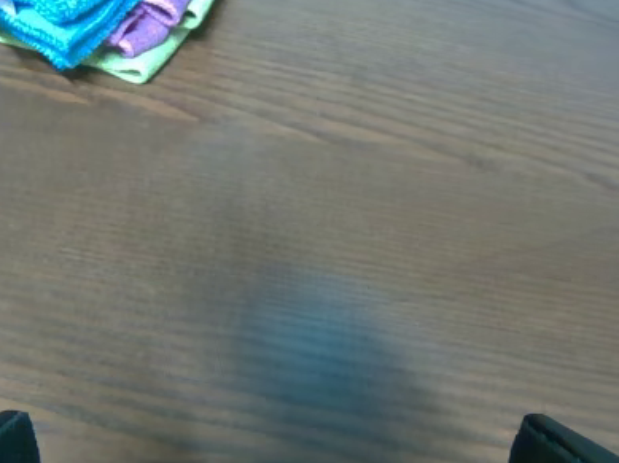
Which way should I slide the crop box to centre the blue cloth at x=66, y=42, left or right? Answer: left
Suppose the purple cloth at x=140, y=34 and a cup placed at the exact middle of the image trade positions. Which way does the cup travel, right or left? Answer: left
